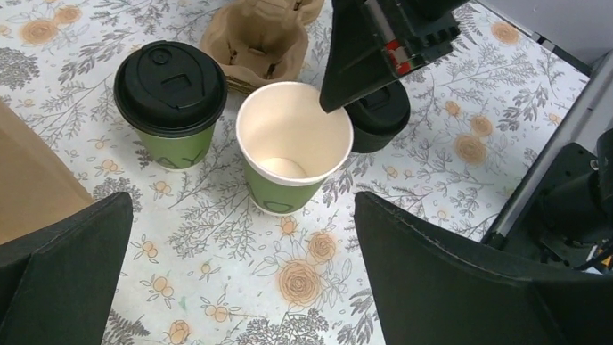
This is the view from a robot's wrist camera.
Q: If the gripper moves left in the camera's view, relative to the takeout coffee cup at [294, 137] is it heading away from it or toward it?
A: away from it
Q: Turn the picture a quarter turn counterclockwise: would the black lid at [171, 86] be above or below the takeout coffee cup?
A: below
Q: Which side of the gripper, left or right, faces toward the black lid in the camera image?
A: left
